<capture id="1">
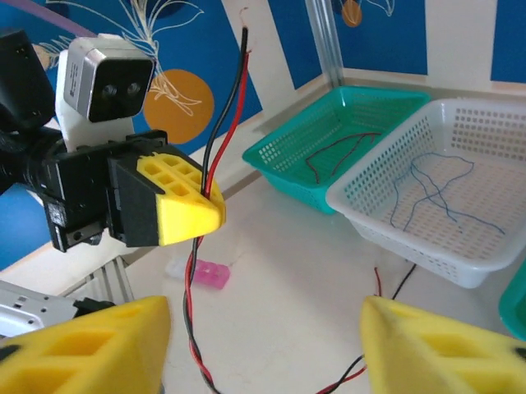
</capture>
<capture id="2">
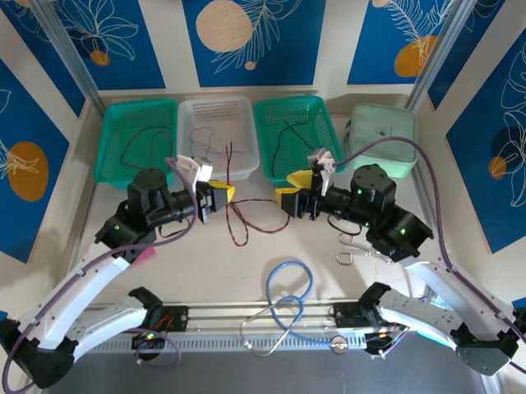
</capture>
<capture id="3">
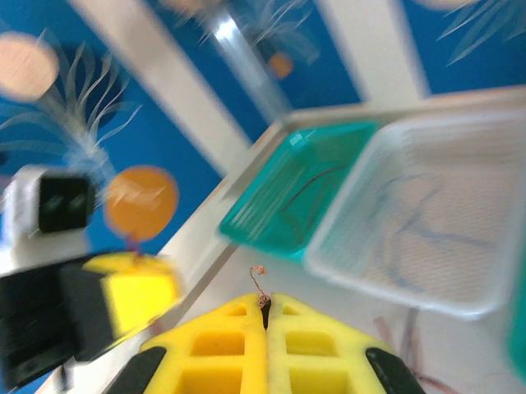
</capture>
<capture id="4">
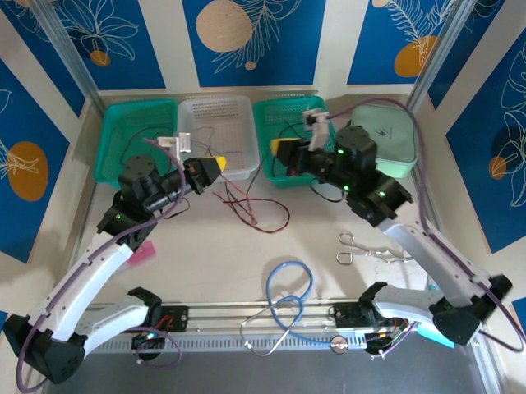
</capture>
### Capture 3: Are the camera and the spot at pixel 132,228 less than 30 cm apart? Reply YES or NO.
NO

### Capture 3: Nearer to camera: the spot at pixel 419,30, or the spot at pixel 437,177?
The nearer one is the spot at pixel 419,30.

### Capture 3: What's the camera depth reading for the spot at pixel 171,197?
It's 75.4 cm away.

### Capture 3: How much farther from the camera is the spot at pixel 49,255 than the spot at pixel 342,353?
By about 15.2 cm.

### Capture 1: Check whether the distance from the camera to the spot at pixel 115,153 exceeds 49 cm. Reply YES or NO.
NO

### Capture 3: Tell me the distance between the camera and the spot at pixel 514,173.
Around 51.9 cm.

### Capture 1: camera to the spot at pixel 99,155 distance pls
I'd estimate 20.0 cm.

